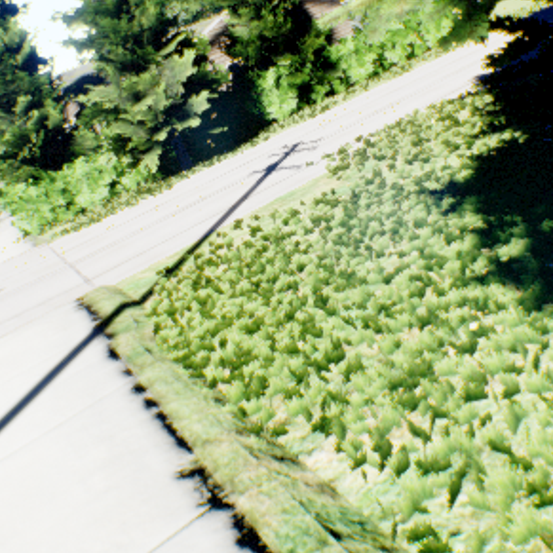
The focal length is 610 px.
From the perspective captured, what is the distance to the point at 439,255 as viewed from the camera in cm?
391

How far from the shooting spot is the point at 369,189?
650 cm

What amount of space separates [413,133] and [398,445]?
6.69m

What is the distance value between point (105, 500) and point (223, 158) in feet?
55.7

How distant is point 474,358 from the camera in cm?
270

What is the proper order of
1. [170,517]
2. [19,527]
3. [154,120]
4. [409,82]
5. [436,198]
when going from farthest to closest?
[154,120] > [409,82] > [436,198] > [19,527] > [170,517]

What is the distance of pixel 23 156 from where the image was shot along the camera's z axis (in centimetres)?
2437

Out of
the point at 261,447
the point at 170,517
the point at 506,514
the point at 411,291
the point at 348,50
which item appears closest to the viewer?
the point at 506,514

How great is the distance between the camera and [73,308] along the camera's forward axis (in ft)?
23.2

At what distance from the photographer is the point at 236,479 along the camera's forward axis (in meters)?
2.60

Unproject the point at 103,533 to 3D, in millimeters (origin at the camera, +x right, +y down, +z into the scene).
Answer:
(-694, 998, 2697)

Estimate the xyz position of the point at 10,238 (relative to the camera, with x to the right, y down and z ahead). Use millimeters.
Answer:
(-11188, -1762, 25892)

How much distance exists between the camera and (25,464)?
12.0 feet

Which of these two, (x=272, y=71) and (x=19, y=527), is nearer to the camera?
(x=19, y=527)

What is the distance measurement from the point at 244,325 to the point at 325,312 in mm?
650

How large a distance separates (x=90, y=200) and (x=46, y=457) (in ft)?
65.2

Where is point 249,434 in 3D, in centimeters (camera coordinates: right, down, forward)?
(-12, 69, 297)

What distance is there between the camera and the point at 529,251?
3530mm

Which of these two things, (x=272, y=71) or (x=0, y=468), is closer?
(x=0, y=468)

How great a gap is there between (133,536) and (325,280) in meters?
2.26

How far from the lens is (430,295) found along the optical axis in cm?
359

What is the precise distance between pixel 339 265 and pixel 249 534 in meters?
2.67

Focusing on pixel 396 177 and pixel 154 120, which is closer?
pixel 396 177
